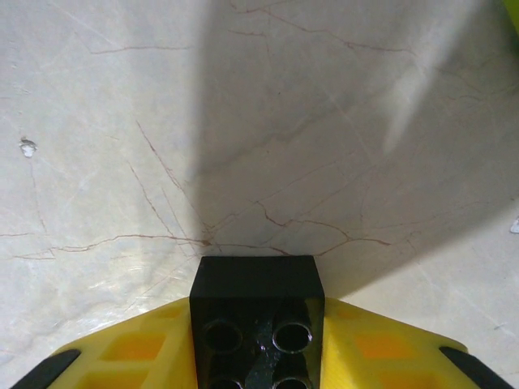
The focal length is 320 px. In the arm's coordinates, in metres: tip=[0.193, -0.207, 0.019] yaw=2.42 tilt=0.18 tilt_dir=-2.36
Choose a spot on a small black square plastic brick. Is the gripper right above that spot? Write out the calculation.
Small black square plastic brick: pixel (256, 279)
Going straight down, the gripper lands at: (257, 315)
Offset right in the image ≈ 0.000 m
Offset up in the image ≈ 0.017 m
Image right, in the arm's axes = (cos(yaw), sin(yaw)) = (cos(2.42), sin(2.42)) = (-0.751, 0.661)
Image up, in the arm's axes = (-sin(yaw), cos(yaw)) = (-0.661, -0.751)
Move = offset right × image right + offset up × image up = 0.000 × (-0.751, 0.661) + 0.017 × (-0.661, -0.751) = (-0.011, -0.013) m
Target = tip + move = (0.193, -0.207) + (-0.011, -0.013) = (0.182, -0.220) m
Distance to move = √((-0.011)² + (-0.013)²) = 0.017 m
Lined up (within 0.02 m)? 0.017 < 0.02, so yes
